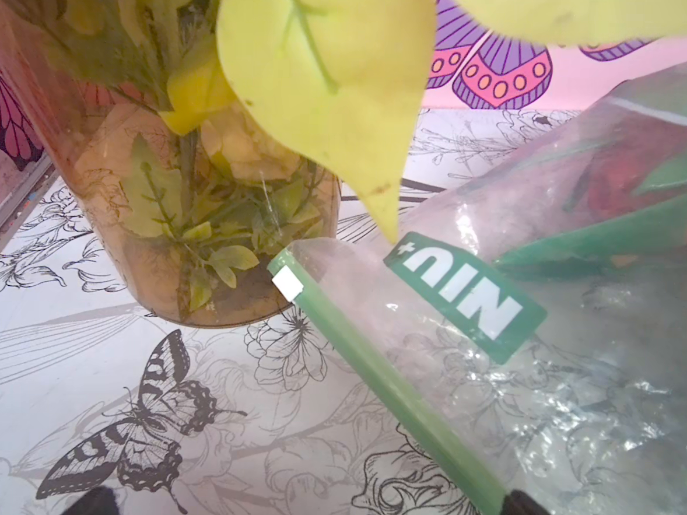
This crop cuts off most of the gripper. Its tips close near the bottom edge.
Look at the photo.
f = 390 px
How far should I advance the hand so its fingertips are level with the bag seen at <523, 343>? Around 5.4 cm to go.
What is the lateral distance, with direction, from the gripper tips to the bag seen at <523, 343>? It's 7.7 cm to the right.
